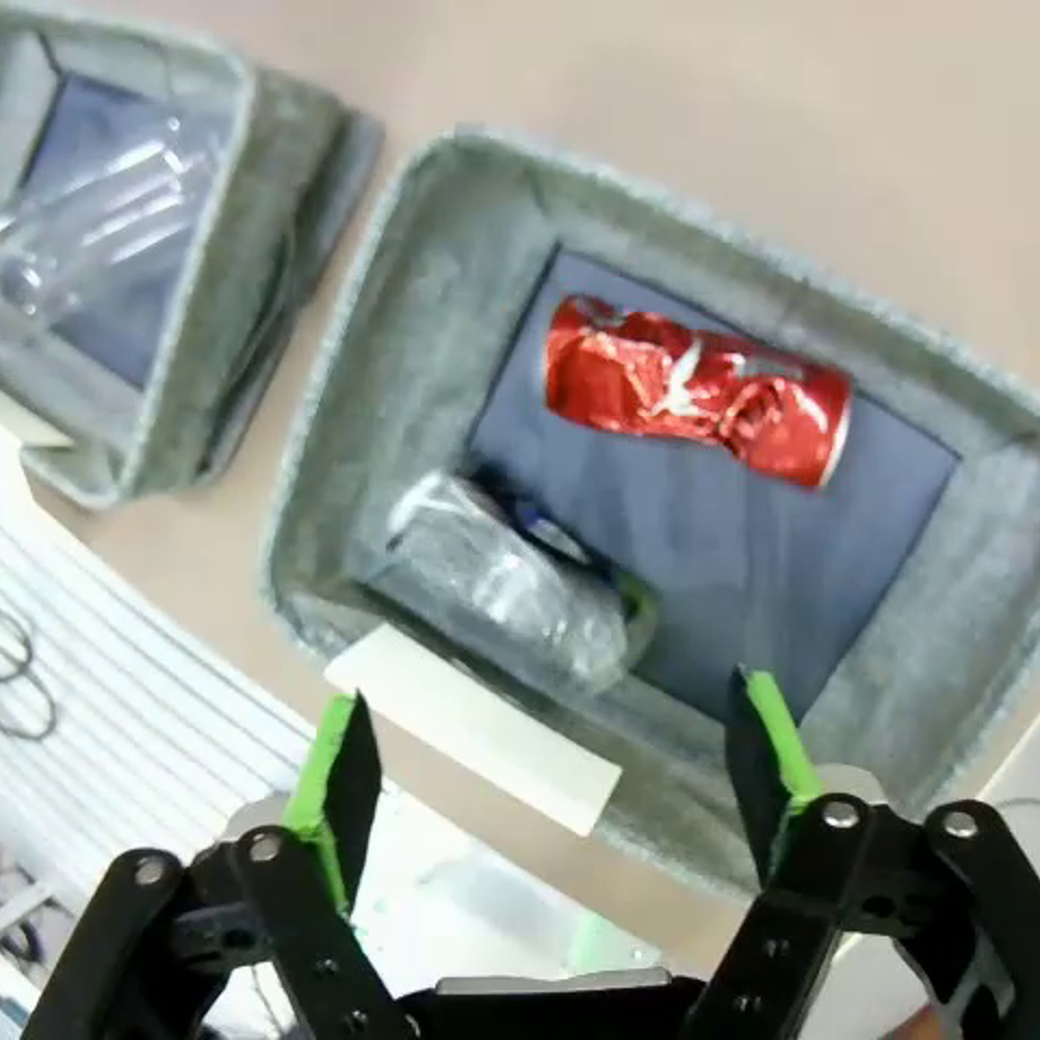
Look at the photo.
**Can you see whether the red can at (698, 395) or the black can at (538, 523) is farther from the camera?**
The black can

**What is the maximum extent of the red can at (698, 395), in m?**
0.118 m

